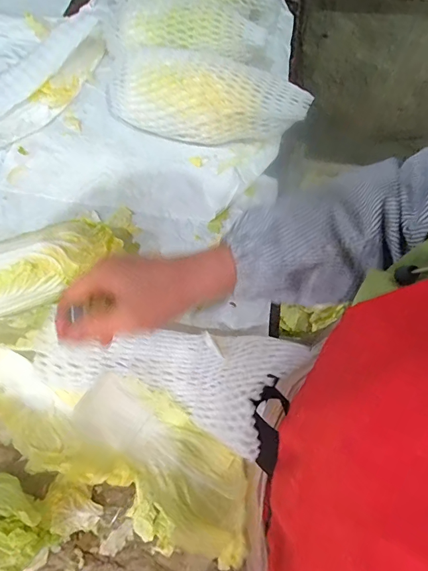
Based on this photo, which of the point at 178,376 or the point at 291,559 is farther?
the point at 178,376

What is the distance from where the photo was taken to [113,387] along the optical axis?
42.3 centimetres

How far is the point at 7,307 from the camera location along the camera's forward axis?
46.7cm

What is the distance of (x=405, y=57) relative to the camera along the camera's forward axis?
1.026m

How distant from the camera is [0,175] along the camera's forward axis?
1.939 ft

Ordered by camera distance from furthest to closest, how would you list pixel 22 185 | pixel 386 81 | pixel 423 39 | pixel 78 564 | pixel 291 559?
pixel 386 81 > pixel 423 39 > pixel 22 185 > pixel 78 564 > pixel 291 559

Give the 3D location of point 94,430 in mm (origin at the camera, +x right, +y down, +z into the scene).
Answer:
(-120, 145, 401)

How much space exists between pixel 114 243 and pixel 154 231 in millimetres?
82

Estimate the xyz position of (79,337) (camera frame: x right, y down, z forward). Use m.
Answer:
(-0.108, 0.042, 0.323)

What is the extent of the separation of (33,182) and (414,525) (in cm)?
60.3

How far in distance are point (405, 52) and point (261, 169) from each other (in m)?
0.718

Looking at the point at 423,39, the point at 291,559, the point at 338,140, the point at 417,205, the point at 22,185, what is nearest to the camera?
the point at 291,559

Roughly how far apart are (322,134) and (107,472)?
3.929 feet

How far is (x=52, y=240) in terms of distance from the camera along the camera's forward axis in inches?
18.09

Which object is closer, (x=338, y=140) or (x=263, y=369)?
(x=263, y=369)

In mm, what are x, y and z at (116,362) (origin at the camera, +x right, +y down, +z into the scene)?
(-103, 81, 425)

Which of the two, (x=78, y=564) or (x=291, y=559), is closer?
(x=291, y=559)

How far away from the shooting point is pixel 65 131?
2.052 feet

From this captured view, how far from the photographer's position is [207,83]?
53.7cm

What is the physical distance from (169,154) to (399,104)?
0.896 meters

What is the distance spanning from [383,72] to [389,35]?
12.1 centimetres

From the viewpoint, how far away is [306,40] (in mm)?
1020

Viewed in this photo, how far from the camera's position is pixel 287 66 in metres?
0.675
